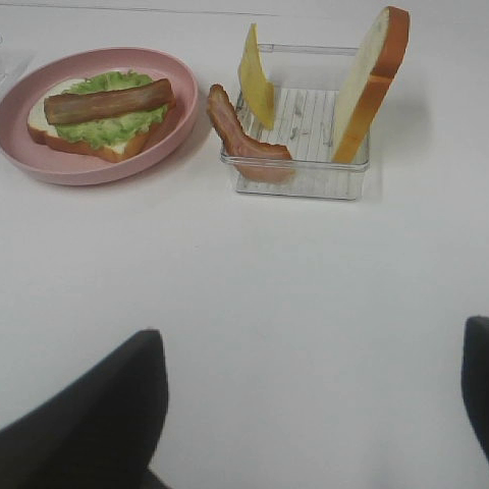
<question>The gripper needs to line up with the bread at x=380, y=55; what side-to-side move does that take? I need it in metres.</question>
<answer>0.067 metres right.</answer>
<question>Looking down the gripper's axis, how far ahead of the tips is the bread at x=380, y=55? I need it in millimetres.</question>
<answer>337 millimetres.</answer>
